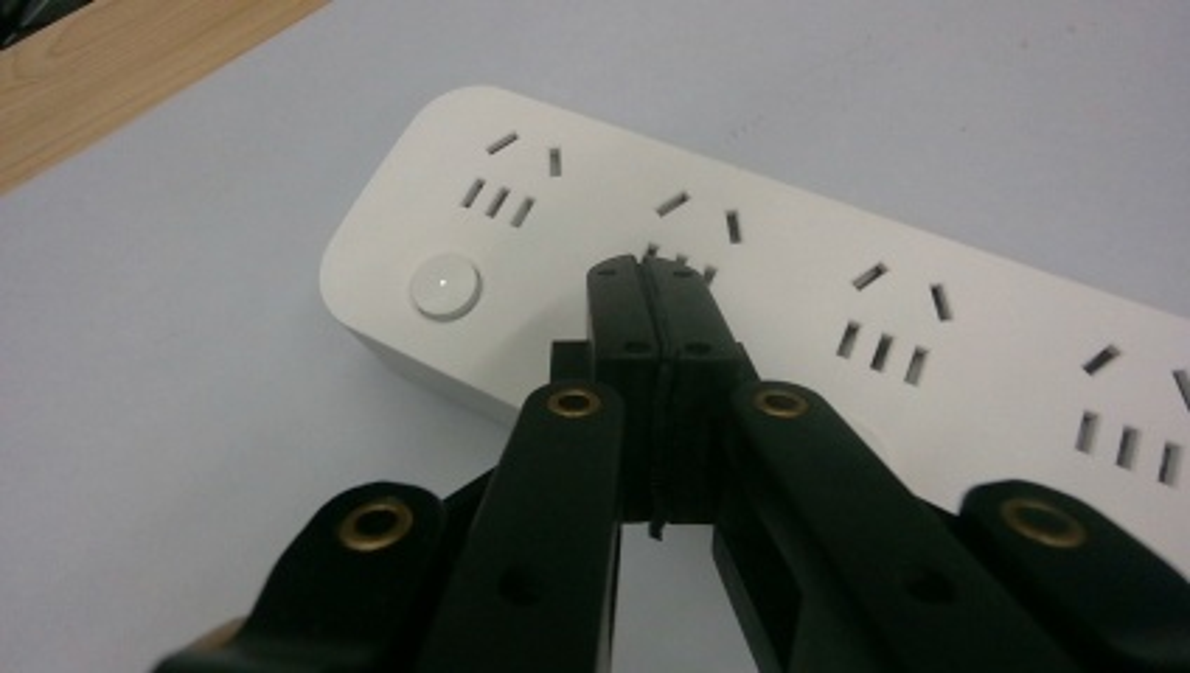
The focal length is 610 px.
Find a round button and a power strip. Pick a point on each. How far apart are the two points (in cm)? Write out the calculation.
Round button: at (447, 287), depth ≈ 13.2 cm
Power strip: at (1003, 374), depth ≈ 11.4 cm
Gap across the image ≈ 11.0 cm
Depth gap = 13.2 − 11.4 = 1.8 cm
Straight-line distance = √(gap across the image² + depth gap²) = √(11.0² + 1.8²) = 11.1 cm
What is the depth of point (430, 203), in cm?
14.2
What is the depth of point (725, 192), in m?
0.135
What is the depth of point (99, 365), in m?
0.170
